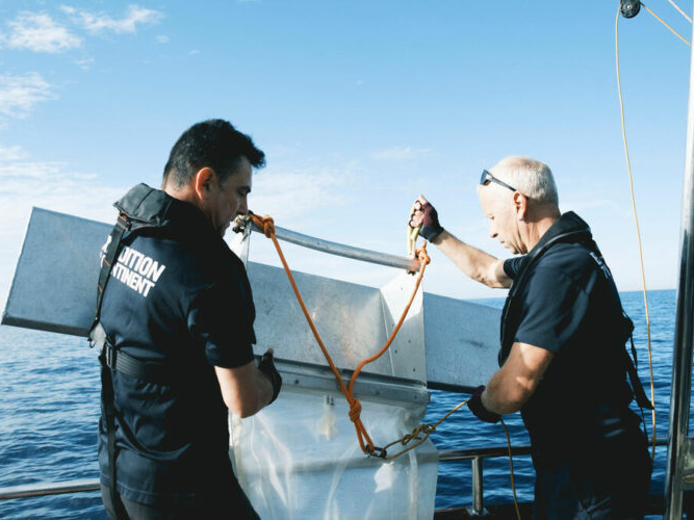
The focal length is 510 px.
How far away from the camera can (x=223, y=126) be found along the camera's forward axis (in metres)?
1.93

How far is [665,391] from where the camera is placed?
1372cm

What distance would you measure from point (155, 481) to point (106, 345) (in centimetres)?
50

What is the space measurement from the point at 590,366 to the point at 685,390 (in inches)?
19.4

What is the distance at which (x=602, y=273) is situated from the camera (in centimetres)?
210

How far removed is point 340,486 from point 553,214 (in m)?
1.63

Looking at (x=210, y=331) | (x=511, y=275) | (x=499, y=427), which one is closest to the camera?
(x=210, y=331)

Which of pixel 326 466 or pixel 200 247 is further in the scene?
pixel 326 466

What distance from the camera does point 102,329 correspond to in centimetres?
185

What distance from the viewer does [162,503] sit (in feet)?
5.61

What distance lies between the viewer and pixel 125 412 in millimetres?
1783

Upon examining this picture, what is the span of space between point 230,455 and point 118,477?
0.56m

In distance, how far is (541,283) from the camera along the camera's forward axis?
6.73 feet

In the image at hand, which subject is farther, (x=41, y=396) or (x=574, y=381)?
(x=41, y=396)

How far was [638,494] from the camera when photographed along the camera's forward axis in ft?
6.72

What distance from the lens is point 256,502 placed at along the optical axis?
2.29 meters

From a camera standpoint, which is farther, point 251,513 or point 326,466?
point 326,466

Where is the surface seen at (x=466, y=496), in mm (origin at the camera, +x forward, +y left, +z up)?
(7201, -1675, -3330)

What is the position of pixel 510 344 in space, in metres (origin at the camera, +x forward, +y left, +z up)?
(2.25, -0.71, -0.37)

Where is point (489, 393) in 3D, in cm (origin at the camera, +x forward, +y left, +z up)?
(217, -60, -56)

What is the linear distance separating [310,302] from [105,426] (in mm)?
1169

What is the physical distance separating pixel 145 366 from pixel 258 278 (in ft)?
3.25

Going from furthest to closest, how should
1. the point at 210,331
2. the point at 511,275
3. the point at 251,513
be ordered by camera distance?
1. the point at 511,275
2. the point at 251,513
3. the point at 210,331
